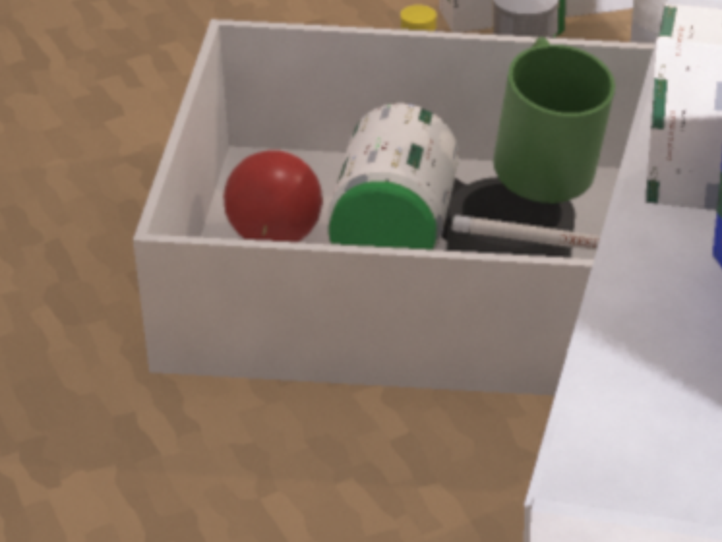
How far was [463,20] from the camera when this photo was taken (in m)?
1.85

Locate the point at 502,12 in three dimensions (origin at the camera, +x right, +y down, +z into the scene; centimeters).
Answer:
(12.2, -22.3, 173.7)

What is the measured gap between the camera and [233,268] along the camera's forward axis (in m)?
1.42

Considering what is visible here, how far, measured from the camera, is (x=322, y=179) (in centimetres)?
167.4

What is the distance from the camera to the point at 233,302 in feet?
4.72

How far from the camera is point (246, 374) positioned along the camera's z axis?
147.7 cm

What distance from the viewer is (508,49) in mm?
1622

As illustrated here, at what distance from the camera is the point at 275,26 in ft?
5.38

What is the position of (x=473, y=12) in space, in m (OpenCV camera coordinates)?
(0.103, -0.237, 1.852)

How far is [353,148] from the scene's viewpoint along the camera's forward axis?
153.9 centimetres

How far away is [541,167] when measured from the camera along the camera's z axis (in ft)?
4.90
